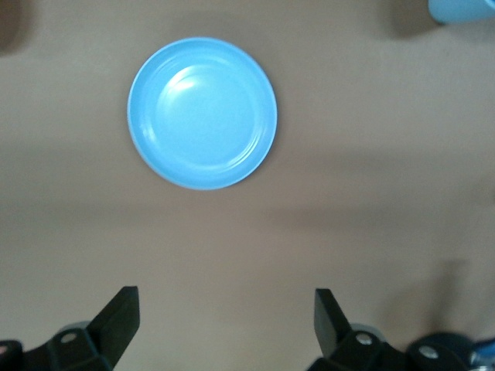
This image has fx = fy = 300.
The side offset from the fingertips to the blue plate at <202, 104> works out to 5.1 cm left.
To aim directly at the blue plate at <202, 104>, the end effector must shift, in its own camera frame, up.
